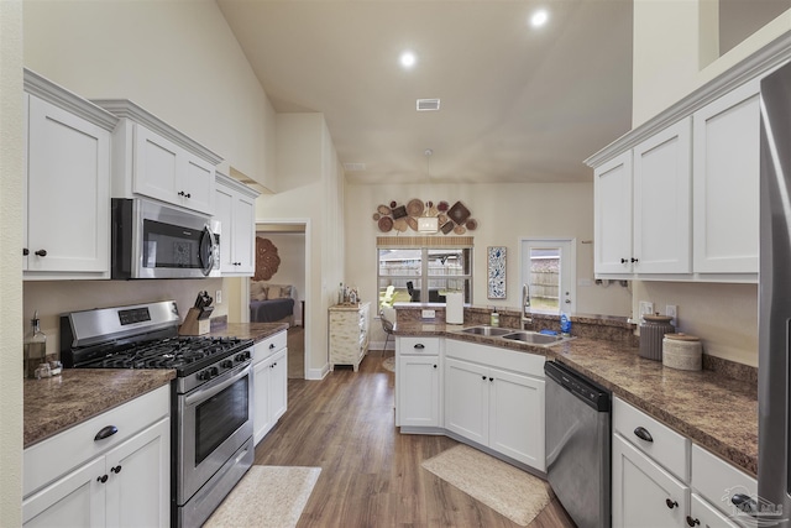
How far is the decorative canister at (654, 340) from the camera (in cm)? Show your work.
Opposite edges: (657, 314), (657, 361)
Real span ≈ 26.7 cm
Span in the image = 361 - 314 = 47 px
Focal length ≈ 340 px
Distance = focal length * real span / span in the image = 340 * 26.7 / 47 = 193.1 cm
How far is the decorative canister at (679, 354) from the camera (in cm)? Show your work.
Opposite edges: (662, 352), (702, 352)
Real span ≈ 20.5 cm
Span in the image = 702 - 662 = 40 px
Distance = focal length * real span / span in the image = 340 * 20.5 / 40 = 174.2 cm
